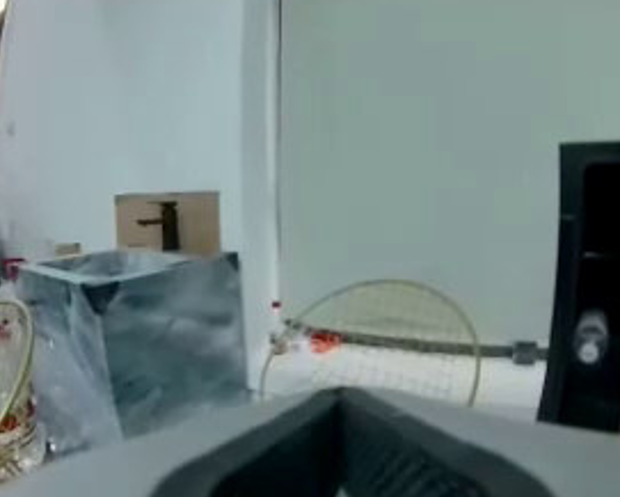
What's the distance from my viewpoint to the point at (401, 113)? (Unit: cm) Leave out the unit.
105.5
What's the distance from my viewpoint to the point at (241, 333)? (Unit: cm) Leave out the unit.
115.6
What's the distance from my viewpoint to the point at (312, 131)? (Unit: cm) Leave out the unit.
119.8
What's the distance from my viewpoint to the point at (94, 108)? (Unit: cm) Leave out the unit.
140.7
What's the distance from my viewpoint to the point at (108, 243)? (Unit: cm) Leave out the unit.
145.7
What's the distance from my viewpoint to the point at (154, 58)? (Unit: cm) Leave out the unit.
121.3
